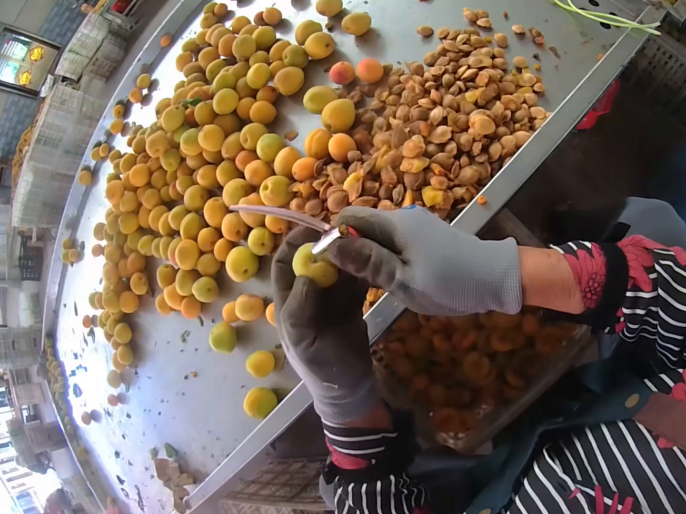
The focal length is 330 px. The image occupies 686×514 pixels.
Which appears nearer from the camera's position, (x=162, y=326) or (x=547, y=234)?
(x=162, y=326)

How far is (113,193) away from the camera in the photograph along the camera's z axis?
56.7 centimetres

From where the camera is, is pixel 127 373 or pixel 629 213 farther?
pixel 127 373

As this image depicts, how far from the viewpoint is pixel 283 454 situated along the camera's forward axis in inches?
36.52

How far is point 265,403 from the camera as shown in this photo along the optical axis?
40.7 centimetres

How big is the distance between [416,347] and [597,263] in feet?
1.307

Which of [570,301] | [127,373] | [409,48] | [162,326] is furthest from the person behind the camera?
[127,373]

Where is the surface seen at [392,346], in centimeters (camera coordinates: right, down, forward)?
(8.8, 16.4, 57.2)

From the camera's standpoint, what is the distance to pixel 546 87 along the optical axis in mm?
319

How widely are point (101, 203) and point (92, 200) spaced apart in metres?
0.117

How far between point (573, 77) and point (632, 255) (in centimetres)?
28.5

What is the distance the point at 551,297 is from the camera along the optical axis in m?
0.195

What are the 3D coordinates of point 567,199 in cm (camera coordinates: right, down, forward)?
(53.2, -14.9, 63.5)

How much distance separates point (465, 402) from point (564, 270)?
0.412m

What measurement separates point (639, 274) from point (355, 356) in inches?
9.52

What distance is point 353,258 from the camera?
21.2 centimetres

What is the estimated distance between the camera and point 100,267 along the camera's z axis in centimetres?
79.9

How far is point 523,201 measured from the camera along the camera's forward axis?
69.0 centimetres

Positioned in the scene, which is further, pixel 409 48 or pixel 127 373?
pixel 127 373

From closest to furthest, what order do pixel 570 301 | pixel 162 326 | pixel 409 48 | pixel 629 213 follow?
pixel 570 301 → pixel 629 213 → pixel 409 48 → pixel 162 326

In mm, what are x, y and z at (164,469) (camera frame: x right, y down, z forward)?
(-450, 486, 564)

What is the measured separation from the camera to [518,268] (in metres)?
0.196

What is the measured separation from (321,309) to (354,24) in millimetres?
447
